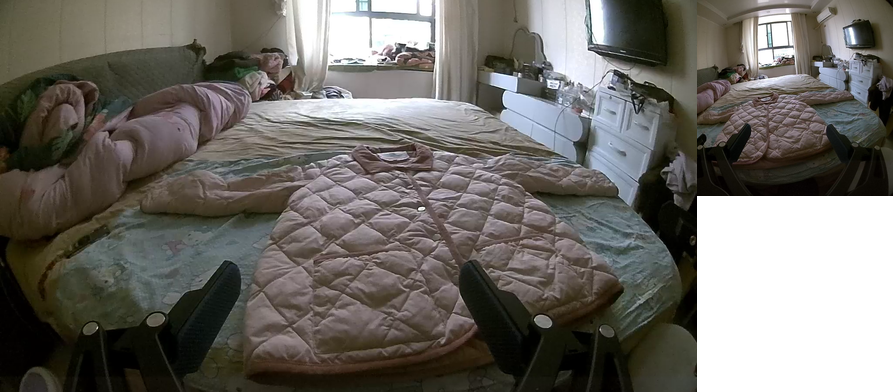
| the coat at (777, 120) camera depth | 0.5 m. |
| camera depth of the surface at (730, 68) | 1.9 m. |
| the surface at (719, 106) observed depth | 0.7 m. |
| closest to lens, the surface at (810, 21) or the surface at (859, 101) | The surface at (859, 101). |
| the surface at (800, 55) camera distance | 2.7 m. |
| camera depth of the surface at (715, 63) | 1.7 m. |
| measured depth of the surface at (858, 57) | 1.2 m. |
